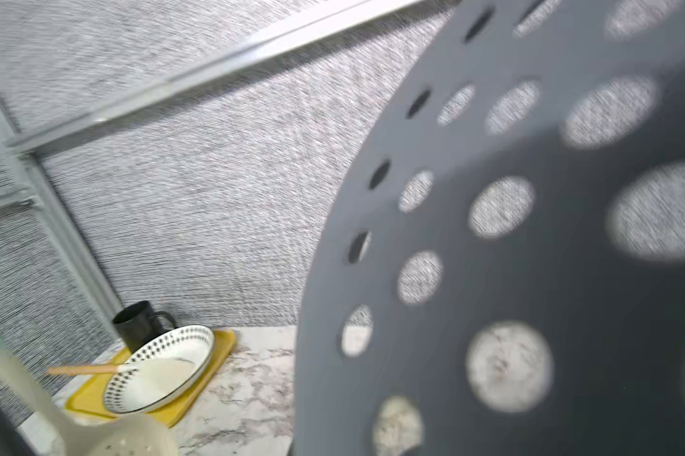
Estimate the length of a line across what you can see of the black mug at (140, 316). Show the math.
Physical span: about 9.8 cm
Edge pixels: (133, 303), (153, 339)
Apparent span = sqrt((153 - 133)^2 + (339 - 303)^2) = 41 px
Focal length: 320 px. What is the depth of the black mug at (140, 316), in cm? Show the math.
Distance = focal length * physical span / apparent span = 320 * 9.8 / 41 = 76.5 cm
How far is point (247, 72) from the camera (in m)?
0.511
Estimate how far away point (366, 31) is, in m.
0.432
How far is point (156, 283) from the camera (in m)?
0.814
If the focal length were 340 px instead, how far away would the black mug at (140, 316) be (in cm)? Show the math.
Distance = focal length * physical span / apparent span = 340 * 9.8 / 41 = 81.3 cm
